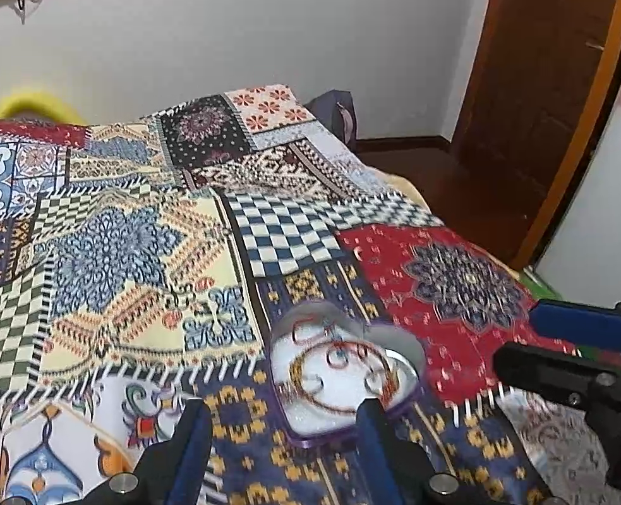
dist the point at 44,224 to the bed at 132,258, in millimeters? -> Around 212 millimetres, point to point.
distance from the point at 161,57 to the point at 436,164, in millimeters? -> Somewhere around 1497 millimetres.
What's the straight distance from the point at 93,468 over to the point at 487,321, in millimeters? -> Roughly 295 millimetres in a straight line.
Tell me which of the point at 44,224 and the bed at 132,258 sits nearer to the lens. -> It looks like the bed at 132,258 is nearer.
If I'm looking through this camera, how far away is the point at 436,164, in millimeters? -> Somewhere near 2046 millimetres.
